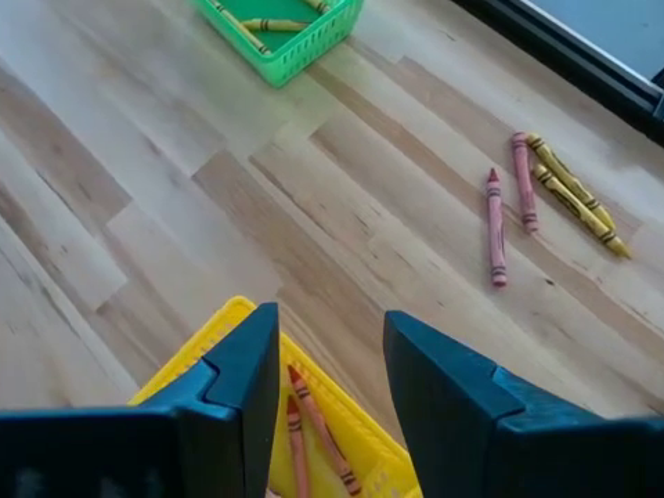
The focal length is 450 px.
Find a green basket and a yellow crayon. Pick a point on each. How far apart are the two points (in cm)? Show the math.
Green basket: pixel (296, 47), depth ≈ 33.8 cm
Yellow crayon: pixel (603, 233), depth ≈ 32.3 cm
Gap in the image plane ≈ 26.3 cm
Depth gap = 33.8 - 32.3 = 1.5 cm
Total distance = √(gap in the image plane² + depth gap²) = √(26.3² + 1.5²) = 26.3 cm
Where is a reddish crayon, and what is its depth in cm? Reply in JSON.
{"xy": [493, 186], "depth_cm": 33.9}
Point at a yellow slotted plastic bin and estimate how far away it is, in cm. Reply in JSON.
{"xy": [389, 471], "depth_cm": 27.2}
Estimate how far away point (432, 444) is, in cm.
7.9
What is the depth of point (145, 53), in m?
0.40
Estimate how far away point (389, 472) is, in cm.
27.2
